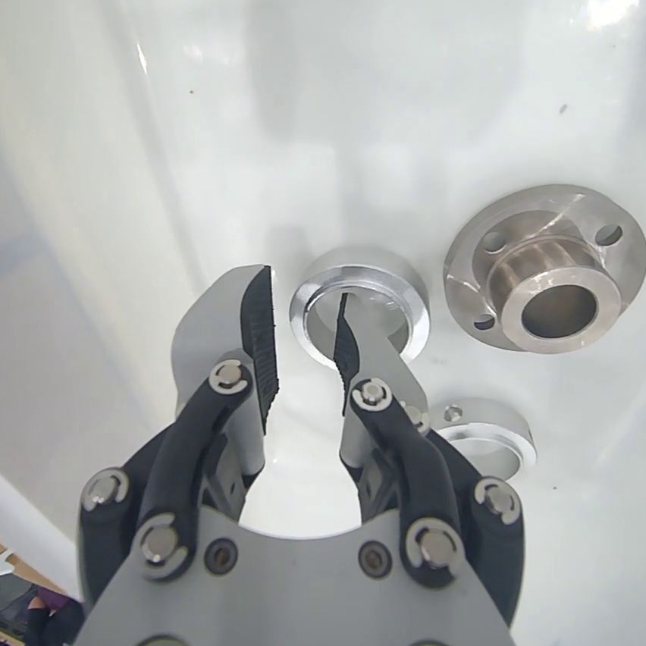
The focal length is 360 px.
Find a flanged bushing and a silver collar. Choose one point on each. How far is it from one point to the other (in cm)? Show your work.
Flanged bushing: pixel (544, 271), depth ≈ 9.2 cm
Silver collar: pixel (506, 423), depth ≈ 14.5 cm
Offset across the image ≈ 6.0 cm
Depth offset = 14.5 − 9.2 = 5.3 cm
Straight-line distance = √(offset across the image² + depth offset²) = √(6.0² + 5.3²) = 8.0 cm
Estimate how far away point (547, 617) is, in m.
0.260
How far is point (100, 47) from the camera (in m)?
0.108
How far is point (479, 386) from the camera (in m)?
0.148
